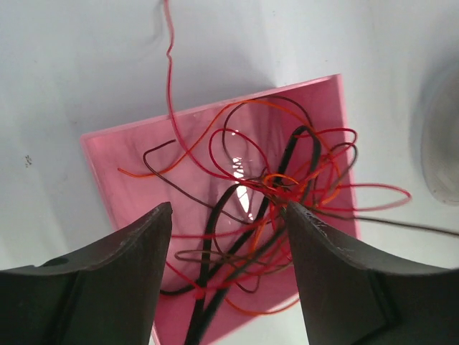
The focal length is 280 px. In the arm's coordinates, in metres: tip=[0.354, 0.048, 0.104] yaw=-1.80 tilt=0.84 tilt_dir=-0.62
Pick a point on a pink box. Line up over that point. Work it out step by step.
Pink box: pixel (110, 149)
Spot straight below the gripper: (187, 181)
Gap right in the image ≈ -0.057 m
Gap up in the image ≈ 0.027 m
Image right, in the arm's axes = (cos(yaw), sin(yaw)) = (cos(-1.80), sin(-1.80)) = (-0.227, -0.974)
Image up, in the arm's axes = (-sin(yaw), cos(yaw)) = (0.974, -0.227)
Move = gap right × image right + gap up × image up = -0.057 × (-0.227, -0.974) + 0.027 × (0.974, -0.227) = (0.039, 0.049) m
Goal = tip + move = (0.354, 0.048) + (0.039, 0.049) = (0.393, 0.097) m
Distance to move = √(0.039² + 0.049²) = 0.063 m
Lined up to begin with (within 0.02 m)? 0.063 ≥ 0.02, so no
